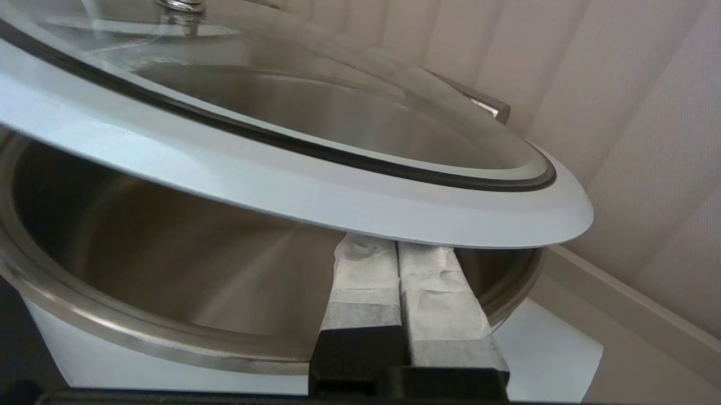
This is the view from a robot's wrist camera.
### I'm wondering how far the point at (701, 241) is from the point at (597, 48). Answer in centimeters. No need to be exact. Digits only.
18

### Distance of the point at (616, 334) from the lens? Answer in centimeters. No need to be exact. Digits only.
33

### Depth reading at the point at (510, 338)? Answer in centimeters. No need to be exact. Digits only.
17

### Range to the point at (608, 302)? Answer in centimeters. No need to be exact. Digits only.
35

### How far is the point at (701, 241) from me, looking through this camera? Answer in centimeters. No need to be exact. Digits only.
30

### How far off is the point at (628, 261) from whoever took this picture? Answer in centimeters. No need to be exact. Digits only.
34

